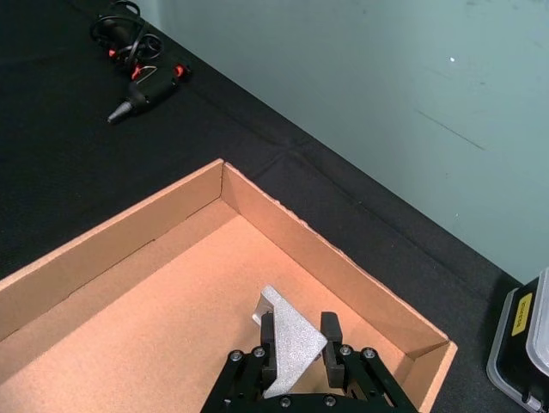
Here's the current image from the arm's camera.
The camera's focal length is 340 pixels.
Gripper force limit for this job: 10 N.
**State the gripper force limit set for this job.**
10 N

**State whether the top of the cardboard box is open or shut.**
It is open.

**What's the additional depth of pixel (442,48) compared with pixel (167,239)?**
22.8 cm.

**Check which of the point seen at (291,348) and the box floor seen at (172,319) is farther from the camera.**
The box floor.

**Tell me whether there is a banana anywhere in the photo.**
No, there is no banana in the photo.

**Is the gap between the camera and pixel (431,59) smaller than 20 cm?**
No.

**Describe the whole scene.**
A black two-fingered gripper is at the bottom of the view, with a pale grey angular piece between its fingers, above a shallow brown cardboard box. The box sits on a black cloth-like surface beside a pale blue-green wall. A dark tool with a cord and red details lies at the upper left, and part of a black container with a yellow label shows at the right edge.

